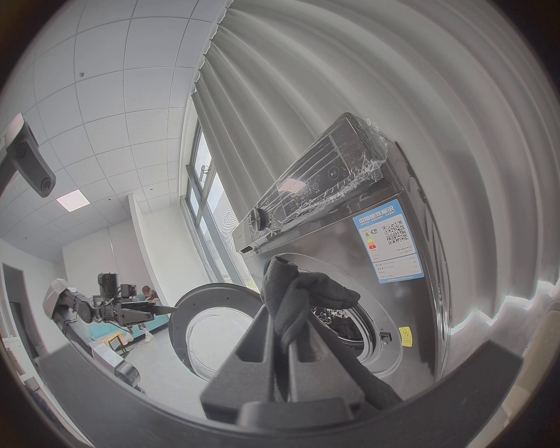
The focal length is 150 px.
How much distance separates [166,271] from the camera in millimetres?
2932

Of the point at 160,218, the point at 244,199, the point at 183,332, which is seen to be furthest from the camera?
the point at 160,218

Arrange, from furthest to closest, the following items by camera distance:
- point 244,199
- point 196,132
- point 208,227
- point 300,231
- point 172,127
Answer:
point 208,227, point 196,132, point 172,127, point 244,199, point 300,231

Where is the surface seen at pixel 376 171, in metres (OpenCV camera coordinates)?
(0.110, -0.060, 0.151)

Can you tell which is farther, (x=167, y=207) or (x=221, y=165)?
(x=167, y=207)

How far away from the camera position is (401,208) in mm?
148

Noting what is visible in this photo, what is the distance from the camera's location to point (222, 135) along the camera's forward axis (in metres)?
1.156

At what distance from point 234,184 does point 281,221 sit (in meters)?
1.022

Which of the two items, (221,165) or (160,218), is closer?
(221,165)

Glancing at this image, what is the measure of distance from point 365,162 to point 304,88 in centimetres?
71.7

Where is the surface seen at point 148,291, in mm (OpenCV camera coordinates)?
(-2898, 1482, 2486)

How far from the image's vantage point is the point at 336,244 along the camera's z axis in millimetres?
237

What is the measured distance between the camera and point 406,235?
151mm

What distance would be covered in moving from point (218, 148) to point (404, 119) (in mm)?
1366

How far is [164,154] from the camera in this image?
2128 millimetres

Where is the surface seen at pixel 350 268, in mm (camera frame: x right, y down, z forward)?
(115, 73, 230)

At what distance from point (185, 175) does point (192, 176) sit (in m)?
0.412

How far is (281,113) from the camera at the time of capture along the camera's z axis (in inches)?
29.40

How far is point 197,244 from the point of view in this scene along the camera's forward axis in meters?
3.507

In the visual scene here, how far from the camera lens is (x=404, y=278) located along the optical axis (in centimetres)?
16.3

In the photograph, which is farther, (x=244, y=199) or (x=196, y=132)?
(x=196, y=132)

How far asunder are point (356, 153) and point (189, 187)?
3.893m

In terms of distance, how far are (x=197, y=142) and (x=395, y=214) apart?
2.945 meters
